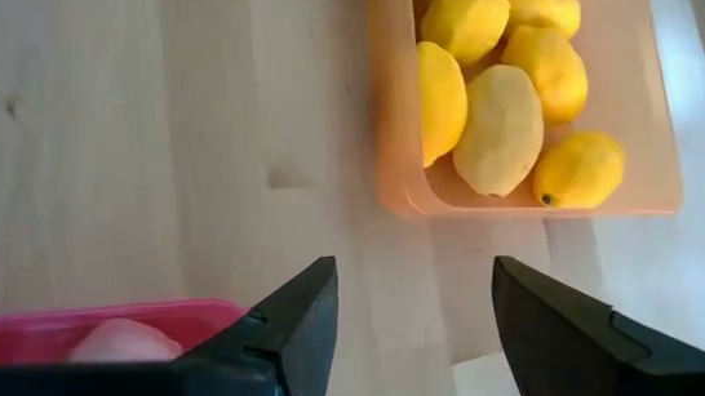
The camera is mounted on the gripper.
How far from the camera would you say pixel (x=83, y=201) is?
About 20.4 centimeters.
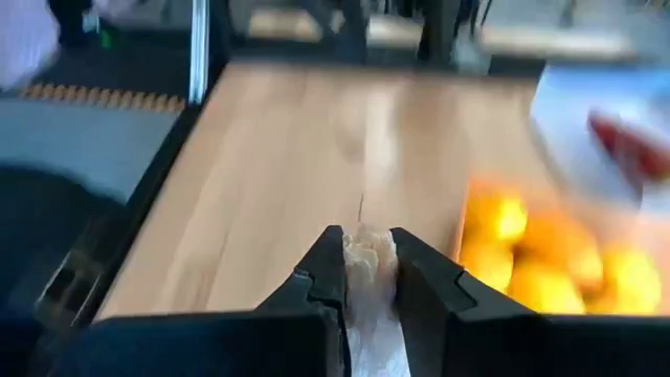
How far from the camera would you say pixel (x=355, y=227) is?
About 37.0 centimeters.
